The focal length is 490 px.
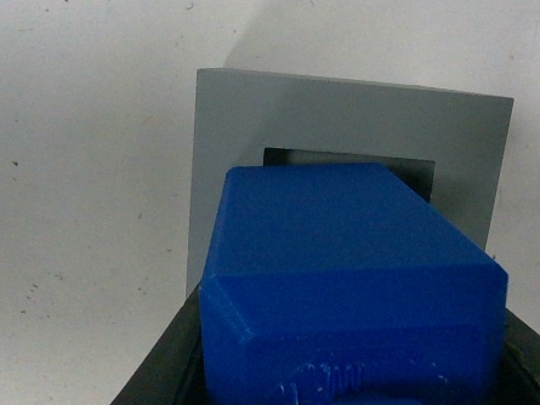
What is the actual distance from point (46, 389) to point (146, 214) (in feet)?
0.345

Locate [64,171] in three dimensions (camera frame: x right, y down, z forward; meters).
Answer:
(-0.091, -0.014, 0.214)

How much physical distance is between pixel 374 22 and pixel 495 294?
160mm

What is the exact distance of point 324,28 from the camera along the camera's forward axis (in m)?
0.201

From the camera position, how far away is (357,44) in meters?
0.203

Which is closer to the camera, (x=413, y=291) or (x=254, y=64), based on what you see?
(x=413, y=291)

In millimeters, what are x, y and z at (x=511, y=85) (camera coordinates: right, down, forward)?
(107, -52, 211)

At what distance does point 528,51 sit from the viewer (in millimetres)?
207

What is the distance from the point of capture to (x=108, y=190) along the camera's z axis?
217mm

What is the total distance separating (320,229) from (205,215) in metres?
0.063

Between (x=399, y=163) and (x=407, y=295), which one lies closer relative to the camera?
(x=407, y=295)

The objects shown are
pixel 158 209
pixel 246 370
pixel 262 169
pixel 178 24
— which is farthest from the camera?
pixel 158 209

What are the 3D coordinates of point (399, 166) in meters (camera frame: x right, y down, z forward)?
(0.038, -0.011, 0.141)

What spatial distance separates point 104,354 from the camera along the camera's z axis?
23.9 centimetres

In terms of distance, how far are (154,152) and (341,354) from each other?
0.540ft

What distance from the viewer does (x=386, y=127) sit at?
5.33 inches

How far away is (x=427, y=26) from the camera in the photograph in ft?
0.663

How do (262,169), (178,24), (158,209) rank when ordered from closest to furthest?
(262,169), (178,24), (158,209)

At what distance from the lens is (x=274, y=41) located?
202 millimetres

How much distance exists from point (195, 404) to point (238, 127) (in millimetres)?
79

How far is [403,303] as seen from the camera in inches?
2.64

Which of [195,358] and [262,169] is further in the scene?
[262,169]
